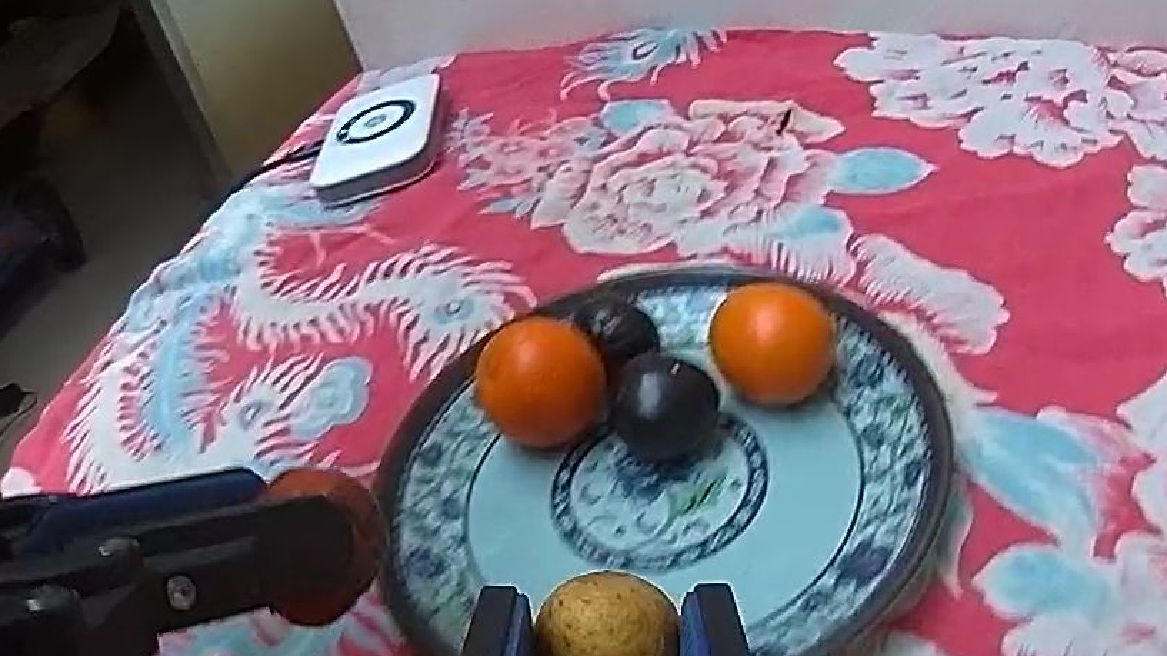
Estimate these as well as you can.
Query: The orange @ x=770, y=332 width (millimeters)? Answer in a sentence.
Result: The true width of the orange @ x=770, y=332 is 32 millimeters.
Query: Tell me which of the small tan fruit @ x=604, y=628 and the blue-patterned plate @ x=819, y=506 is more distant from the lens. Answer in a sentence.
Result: Depth comparison of the small tan fruit @ x=604, y=628 and the blue-patterned plate @ x=819, y=506: the farther is the blue-patterned plate.
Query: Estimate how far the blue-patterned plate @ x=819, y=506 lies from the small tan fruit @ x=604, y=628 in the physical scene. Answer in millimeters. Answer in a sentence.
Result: A straight line from the small tan fruit @ x=604, y=628 to the blue-patterned plate @ x=819, y=506 would be 96 millimeters long.
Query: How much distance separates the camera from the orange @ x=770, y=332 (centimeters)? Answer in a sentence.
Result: The orange @ x=770, y=332 sits 21.9 centimeters from the camera.
